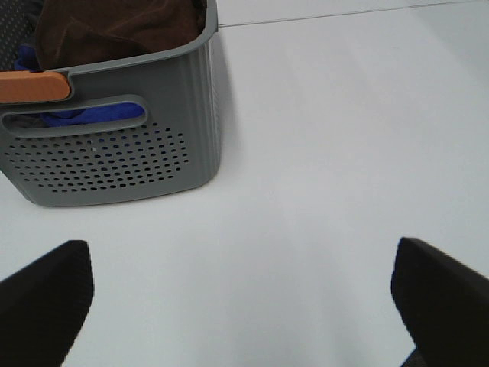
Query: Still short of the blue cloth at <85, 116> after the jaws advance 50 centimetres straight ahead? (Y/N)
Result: N.
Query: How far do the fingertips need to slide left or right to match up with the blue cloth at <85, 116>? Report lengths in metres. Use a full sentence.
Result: In the left-right direction, the blue cloth at <85, 116> is displaced from the claw by 0.138 metres to the left.
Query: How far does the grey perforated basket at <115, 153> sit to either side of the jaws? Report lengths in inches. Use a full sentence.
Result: The off-center distance of the grey perforated basket at <115, 153> from the gripper centerline is 4.8 inches to the left.
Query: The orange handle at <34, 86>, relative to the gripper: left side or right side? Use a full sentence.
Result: Measured against the claw, the orange handle at <34, 86> lies left.
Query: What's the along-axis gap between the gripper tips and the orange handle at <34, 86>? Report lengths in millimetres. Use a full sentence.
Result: The forward offset of the orange handle at <34, 86> from the gripper's fingertips along the gripper's axis is 195 millimetres.
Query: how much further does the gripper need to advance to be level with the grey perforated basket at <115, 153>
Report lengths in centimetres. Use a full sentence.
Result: Only counting the approach direction, the grey perforated basket at <115, 153> is forward of the fingertip plane by 25.2 centimetres.
